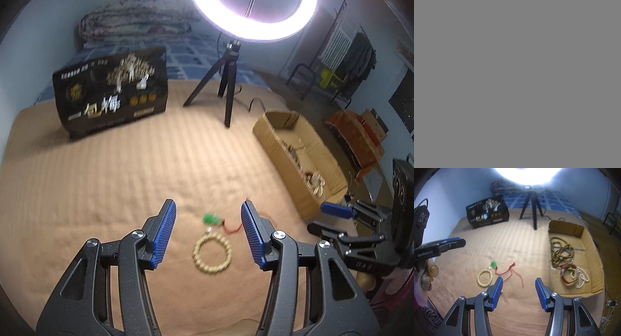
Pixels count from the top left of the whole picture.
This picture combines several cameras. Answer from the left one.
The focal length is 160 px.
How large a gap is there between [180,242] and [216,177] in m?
0.131

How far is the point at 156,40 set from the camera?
71.3 cm

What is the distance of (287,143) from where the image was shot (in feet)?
1.287

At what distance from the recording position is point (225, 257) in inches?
8.54

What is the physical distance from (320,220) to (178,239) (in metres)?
0.314

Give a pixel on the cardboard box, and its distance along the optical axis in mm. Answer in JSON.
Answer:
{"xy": [274, 137], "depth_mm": 306}

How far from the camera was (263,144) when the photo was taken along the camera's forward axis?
13.96 inches

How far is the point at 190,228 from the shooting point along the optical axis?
9.08 inches

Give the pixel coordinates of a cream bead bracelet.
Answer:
(211,256)

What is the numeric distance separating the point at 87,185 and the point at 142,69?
0.237 m

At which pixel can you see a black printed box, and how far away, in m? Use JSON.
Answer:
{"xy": [111, 90], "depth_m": 0.238}

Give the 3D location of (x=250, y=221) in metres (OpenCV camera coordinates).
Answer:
(0.027, 0.033, 0.093)

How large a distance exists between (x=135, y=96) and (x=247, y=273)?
1.234ft

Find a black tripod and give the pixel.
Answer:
(227,77)

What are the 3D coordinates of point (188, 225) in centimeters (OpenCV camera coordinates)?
(-2.8, 8.8, 23.3)

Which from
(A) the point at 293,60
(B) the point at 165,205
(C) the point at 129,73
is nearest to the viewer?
(B) the point at 165,205

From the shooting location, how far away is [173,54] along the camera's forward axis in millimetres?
617

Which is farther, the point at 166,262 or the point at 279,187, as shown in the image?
the point at 279,187

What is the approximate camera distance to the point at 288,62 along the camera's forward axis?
63.43 inches

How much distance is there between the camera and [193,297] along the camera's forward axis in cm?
17.3

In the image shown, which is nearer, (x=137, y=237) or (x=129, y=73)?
(x=137, y=237)

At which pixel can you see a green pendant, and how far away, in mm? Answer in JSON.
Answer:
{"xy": [212, 219], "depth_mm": 246}
